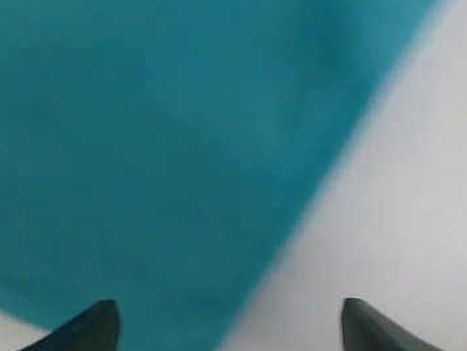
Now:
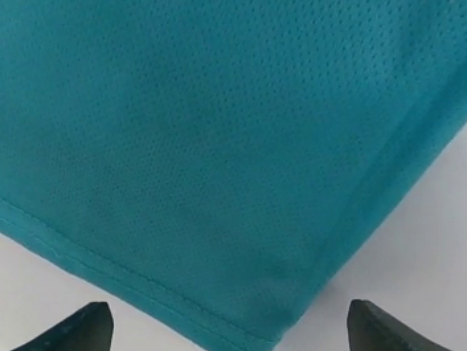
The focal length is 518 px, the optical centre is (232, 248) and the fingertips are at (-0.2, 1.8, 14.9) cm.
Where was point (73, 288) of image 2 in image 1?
[9, 328]
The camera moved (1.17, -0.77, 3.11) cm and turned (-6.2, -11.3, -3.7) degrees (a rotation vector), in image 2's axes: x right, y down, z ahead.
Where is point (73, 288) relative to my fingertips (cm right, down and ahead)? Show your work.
Match in image 1: (9, 328)
Lens distortion: small
Corrected for the turn = (9, 328) rotated by (6.2, 11.3, 3.7) degrees = (121, 258)
Parallax in x = 121 − 73 = 48 px
Pixels from centre = 121 − 232 = -111 px
Depth = (focal length × move right − pixels from centre × move ahead) / parallax = (518 × 1.17 − (-111) × 3.11) / 48 = (606.06 − (-345.21)) / 48 = 951.27 / 48 = 19.8 cm
Right of the camera = (x − centre x) × depth / focal length = (73 − 232) × 19.8 / 518 = -6.1 cm
Down from the camera = (y − centre y) × depth / focal length = (288 − 248) × 19.8 / 518 = 1.5 cm
From the fingertips = (right, down, depth) − fingertips = (-6.1, 1.5, 19.8) − (-0.2, 1.8, 14.9) = (-5.9, -0.3, 4.9) cm
Between the fingers? no
